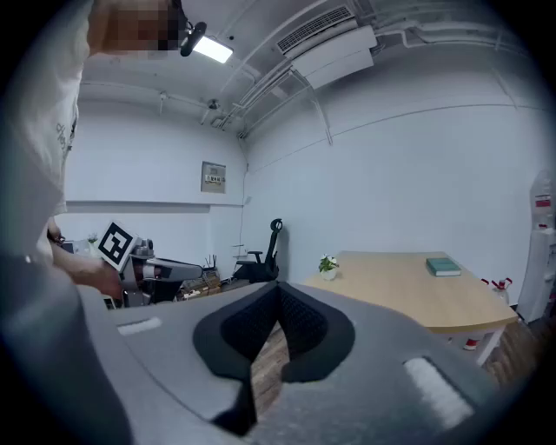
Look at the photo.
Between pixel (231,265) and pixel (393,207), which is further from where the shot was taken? pixel (231,265)
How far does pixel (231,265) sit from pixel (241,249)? around 0.34 meters
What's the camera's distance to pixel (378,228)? around 1.10 meters
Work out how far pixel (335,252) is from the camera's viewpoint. around 1.40 meters
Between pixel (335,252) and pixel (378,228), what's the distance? around 0.53 meters
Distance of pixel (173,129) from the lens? around 1.54 meters
